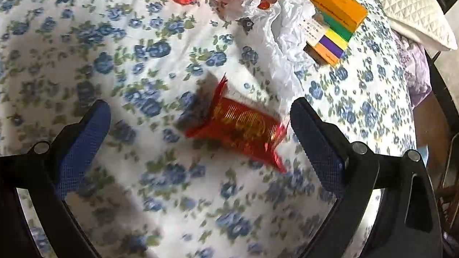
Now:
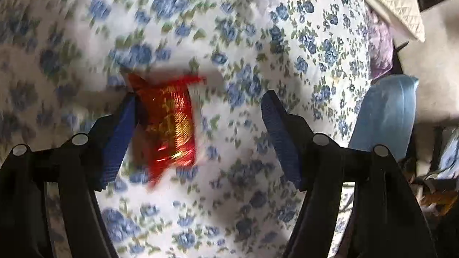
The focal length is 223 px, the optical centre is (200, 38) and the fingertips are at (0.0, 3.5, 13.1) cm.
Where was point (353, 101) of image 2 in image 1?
[398, 152]
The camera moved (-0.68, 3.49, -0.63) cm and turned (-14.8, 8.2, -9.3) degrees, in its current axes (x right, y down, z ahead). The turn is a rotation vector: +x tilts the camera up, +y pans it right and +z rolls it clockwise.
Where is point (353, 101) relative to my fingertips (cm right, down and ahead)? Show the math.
Match in image 1: (398, 152)
Lens distortion: too large to triangulate
Estimated depth ≈ 19.7 cm
Right of the camera ≈ 16.8 cm
Down from the camera ≈ 6.9 cm
From the fingertips = (right, down, depth) - fingertips = (16.8, 6.9, 19.7) - (0.0, 3.5, 13.1) = (16.8, 3.4, 6.6) cm
Between the fingers? no
